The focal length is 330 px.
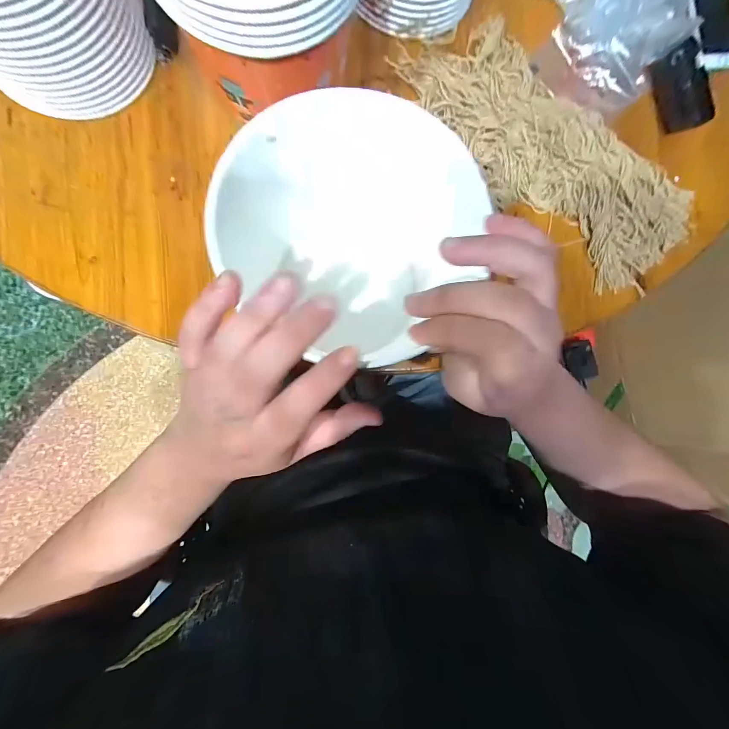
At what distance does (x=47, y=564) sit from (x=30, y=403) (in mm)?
1088

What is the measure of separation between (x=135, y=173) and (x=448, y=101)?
0.350 metres

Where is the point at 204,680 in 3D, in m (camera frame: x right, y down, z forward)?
(-0.087, 0.172, 0.182)

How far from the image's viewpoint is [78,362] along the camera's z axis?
1.052 meters

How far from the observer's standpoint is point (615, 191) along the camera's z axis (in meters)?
0.384

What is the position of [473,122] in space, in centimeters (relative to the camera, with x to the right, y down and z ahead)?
(12.1, -26.7, 36.7)

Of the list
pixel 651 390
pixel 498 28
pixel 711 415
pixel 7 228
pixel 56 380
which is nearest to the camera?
pixel 7 228

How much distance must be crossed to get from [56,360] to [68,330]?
0.100 meters

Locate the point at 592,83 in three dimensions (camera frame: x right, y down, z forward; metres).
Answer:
(0.277, -0.341, 0.402)

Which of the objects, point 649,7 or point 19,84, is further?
point 649,7

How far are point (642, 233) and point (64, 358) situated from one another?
4.679 feet

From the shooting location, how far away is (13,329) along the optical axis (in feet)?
3.377

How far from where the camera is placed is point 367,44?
1.231 ft

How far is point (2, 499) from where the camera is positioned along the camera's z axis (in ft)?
3.340

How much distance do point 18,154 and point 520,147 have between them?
0.529 meters

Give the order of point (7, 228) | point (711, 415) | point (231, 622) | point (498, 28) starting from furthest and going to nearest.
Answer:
1. point (711, 415)
2. point (498, 28)
3. point (7, 228)
4. point (231, 622)

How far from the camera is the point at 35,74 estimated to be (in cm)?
30.9

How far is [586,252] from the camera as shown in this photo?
1.314 ft

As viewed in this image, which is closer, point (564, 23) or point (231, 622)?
point (231, 622)

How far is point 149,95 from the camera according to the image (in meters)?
0.356

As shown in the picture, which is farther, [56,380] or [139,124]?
[56,380]

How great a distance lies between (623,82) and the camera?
0.395m

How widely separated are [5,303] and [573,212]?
1492mm
